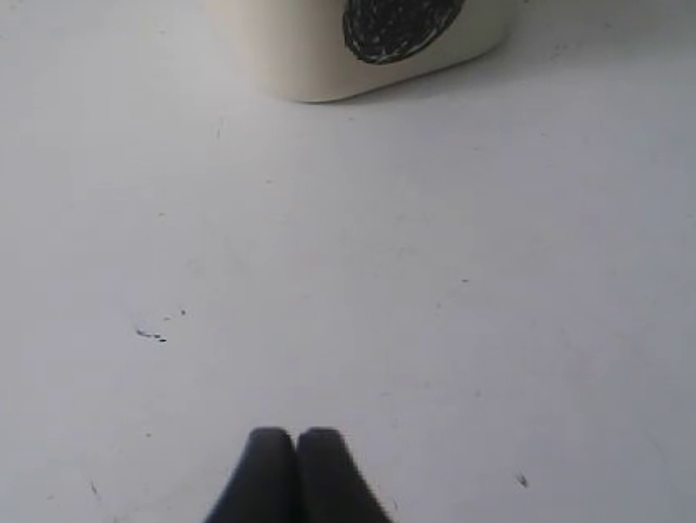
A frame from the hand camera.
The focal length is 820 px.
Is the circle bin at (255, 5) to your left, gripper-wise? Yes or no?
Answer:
yes
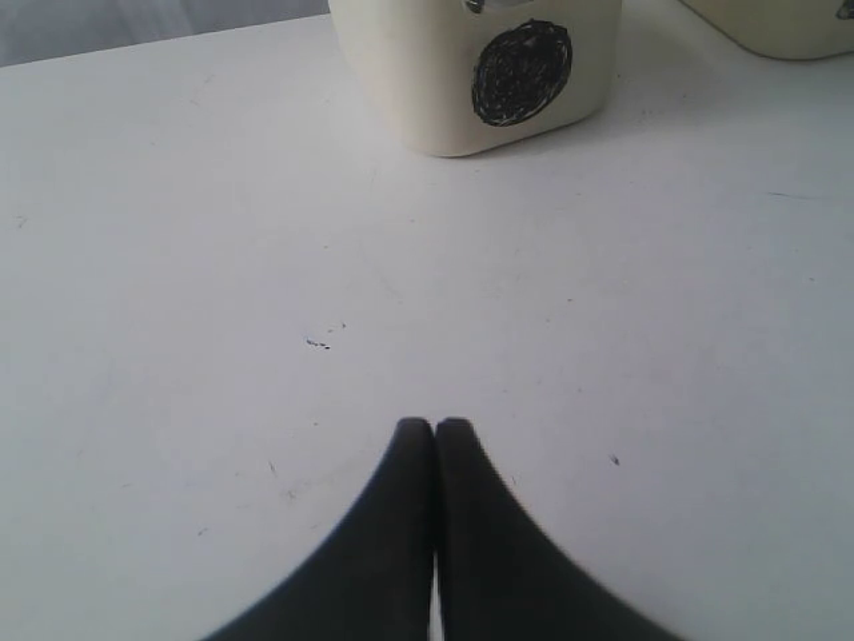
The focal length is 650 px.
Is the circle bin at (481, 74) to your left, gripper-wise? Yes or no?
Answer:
no
